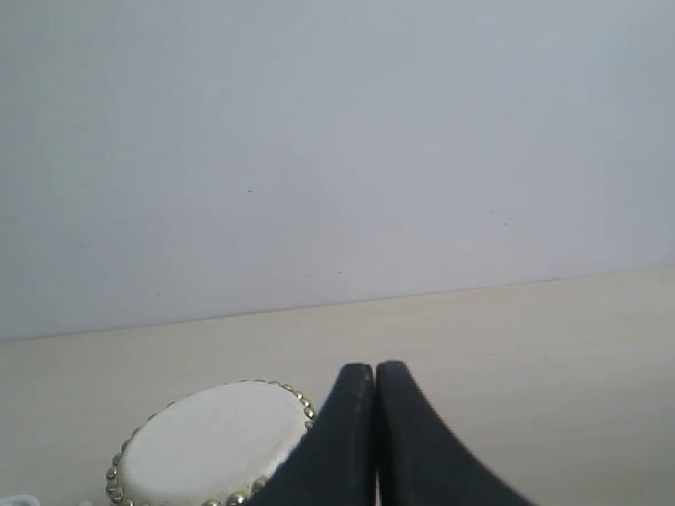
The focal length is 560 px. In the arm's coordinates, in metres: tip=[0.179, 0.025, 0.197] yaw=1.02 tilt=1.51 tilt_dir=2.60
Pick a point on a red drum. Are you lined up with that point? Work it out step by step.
Red drum: at (208, 455)
Where the gripper would land if it went straight down: below the picture
Error right in the picture ≈ -0.102 m
Error up in the picture ≈ 0.139 m
Picture right, in the arm's axes = (cos(yaw), sin(yaw)) = (cos(1.02), sin(1.02)) = (0.523, 0.852)
Picture up, in the arm's axes = (-sin(yaw), cos(yaw)) = (-0.852, 0.523)
Move = error right × picture right + error up × picture up = -0.102 × (0.523, 0.852) + 0.139 × (-0.852, 0.523) = (-0.172, -0.014) m
New position = tip + move = (0.179, 0.025) + (-0.172, -0.014) = (0.007, 0.011) m
Distance to move = √((-0.172)² + (-0.014)²) = 0.173 m
Lined up (within 0.02 m)? 0.173 ≥ 0.02, so no
